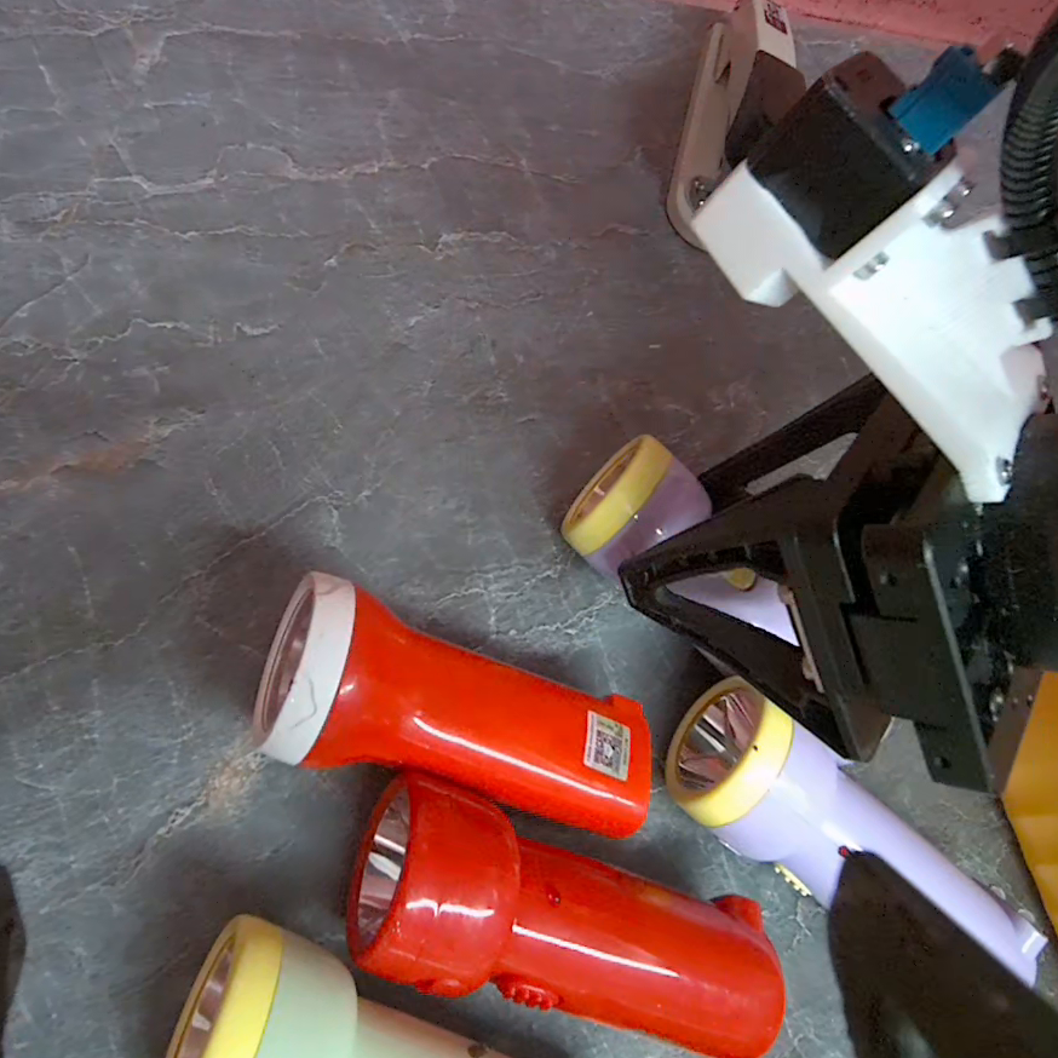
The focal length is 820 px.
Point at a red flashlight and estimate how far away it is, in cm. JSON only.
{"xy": [478, 909], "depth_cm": 20.2}
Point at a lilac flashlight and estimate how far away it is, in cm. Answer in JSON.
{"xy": [762, 783], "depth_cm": 23.9}
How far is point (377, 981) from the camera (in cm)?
22.5
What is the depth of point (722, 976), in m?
0.222
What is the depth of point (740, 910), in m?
0.238
